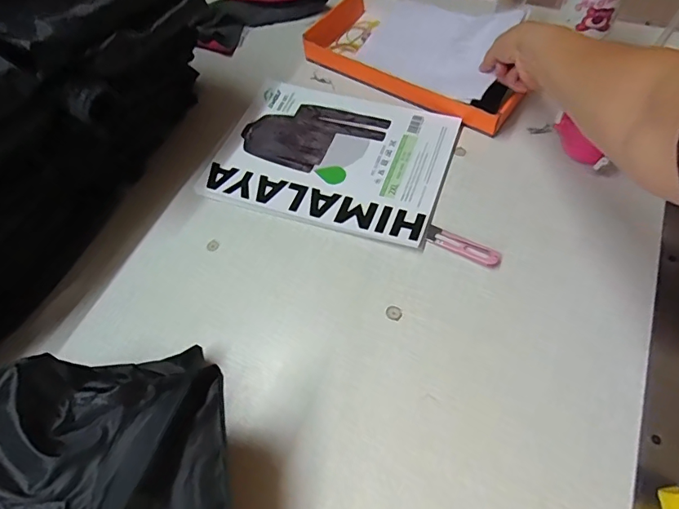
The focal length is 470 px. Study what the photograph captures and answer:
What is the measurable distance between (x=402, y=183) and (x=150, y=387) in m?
0.357

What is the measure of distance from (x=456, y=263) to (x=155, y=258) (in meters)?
0.344

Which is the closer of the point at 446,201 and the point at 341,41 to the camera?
the point at 446,201

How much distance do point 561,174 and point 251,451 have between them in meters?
0.462

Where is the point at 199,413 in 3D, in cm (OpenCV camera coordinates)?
(-9.9, 11.2, 33.1)

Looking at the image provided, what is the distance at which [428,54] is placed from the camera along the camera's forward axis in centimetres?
69.4

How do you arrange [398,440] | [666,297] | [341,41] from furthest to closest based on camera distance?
[341,41]
[666,297]
[398,440]

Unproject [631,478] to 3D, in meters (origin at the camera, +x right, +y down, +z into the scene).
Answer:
(0.244, 0.187, 0.393)

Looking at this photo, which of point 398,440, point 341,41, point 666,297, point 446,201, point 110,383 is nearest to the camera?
point 110,383

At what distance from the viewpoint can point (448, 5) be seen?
0.796 meters

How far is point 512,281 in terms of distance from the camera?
19.72 inches

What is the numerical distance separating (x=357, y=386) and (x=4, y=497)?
0.280 meters

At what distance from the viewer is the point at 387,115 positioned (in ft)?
2.068

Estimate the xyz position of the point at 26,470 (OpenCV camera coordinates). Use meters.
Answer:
(-0.220, 0.152, 0.330)

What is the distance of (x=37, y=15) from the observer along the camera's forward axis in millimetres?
422

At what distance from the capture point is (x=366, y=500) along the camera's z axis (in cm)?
39.5

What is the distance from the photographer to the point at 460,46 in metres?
0.656

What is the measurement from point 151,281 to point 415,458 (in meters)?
0.339

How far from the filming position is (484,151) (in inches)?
23.60

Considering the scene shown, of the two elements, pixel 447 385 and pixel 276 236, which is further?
pixel 276 236

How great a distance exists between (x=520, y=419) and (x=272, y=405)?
0.748 ft

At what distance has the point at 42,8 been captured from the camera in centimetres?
43.0
